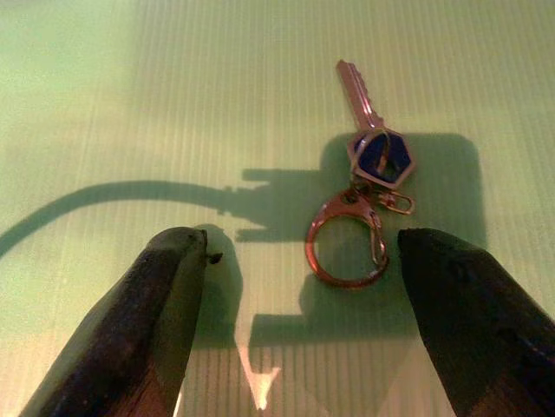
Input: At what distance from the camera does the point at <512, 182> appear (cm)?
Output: 11.1 centimetres.
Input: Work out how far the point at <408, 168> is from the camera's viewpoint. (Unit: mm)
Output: 107 millimetres.
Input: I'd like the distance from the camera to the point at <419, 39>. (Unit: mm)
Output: 123 millimetres.
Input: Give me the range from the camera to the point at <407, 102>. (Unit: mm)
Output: 117 millimetres.
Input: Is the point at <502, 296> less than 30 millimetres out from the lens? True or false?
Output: False.
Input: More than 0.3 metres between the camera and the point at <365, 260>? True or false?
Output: False.
